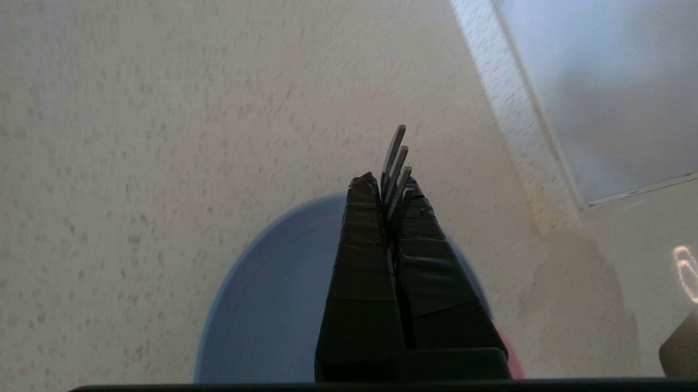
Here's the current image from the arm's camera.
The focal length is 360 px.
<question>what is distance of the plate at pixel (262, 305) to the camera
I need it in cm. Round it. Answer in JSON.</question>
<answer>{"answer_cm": 19}</answer>
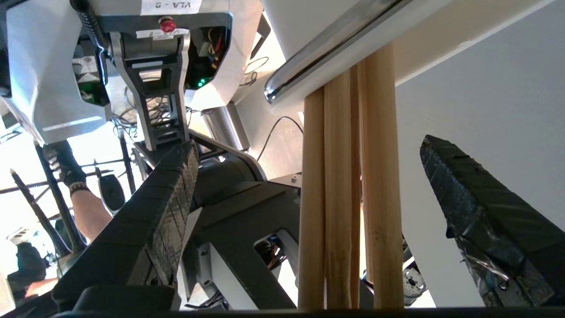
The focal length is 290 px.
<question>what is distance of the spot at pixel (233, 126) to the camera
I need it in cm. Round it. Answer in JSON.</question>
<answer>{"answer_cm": 153}</answer>
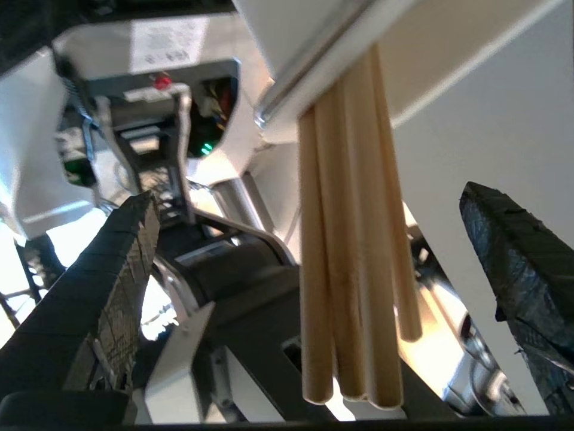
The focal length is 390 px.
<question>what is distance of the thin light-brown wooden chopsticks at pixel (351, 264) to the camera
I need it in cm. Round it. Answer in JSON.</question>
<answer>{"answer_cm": 10}</answer>
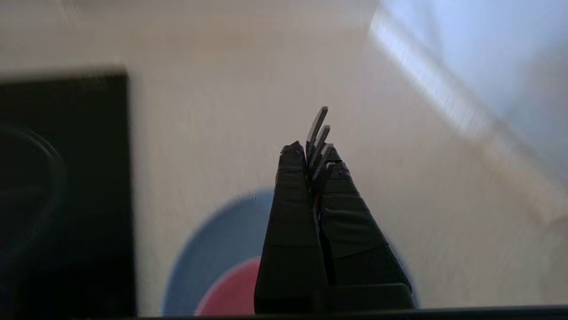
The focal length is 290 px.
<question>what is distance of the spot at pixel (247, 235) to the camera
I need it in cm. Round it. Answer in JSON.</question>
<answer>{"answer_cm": 28}</answer>
